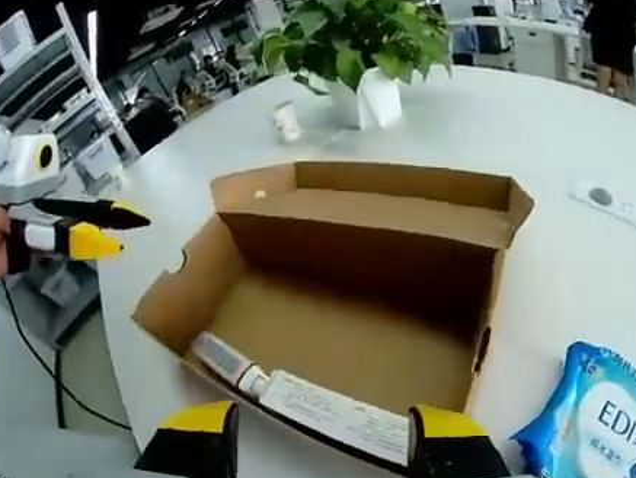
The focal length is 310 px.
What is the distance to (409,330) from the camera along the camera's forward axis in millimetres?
254

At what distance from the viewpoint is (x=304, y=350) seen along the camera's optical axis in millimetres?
272

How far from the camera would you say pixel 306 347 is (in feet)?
0.897

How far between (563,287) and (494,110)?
1.539 ft

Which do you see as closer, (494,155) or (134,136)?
(494,155)

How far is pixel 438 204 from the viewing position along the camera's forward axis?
0.319 metres

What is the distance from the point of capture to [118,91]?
4.114 meters

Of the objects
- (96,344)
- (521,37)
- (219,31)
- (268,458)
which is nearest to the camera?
(268,458)

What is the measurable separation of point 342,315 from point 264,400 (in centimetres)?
12.7

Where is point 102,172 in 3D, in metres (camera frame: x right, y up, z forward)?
(-1.428, 0.470, 1.652)

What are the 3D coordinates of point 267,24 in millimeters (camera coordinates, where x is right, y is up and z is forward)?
(-993, 4221, 4886)

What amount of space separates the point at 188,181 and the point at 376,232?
635 mm

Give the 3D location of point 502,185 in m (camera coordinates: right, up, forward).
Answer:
(0.200, 0.061, 0.288)

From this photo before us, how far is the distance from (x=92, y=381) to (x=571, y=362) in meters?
2.102

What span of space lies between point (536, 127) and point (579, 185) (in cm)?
19.8

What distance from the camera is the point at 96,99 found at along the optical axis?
145.3 cm

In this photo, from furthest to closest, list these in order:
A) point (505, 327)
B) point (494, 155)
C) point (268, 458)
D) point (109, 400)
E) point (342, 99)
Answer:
point (109, 400) → point (342, 99) → point (494, 155) → point (505, 327) → point (268, 458)

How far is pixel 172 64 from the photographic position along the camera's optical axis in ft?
15.105

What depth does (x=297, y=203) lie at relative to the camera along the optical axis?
34.0cm

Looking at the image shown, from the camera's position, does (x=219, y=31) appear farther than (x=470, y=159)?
Yes

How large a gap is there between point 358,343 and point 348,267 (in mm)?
70

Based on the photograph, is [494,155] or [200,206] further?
[200,206]

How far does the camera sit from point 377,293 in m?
0.287
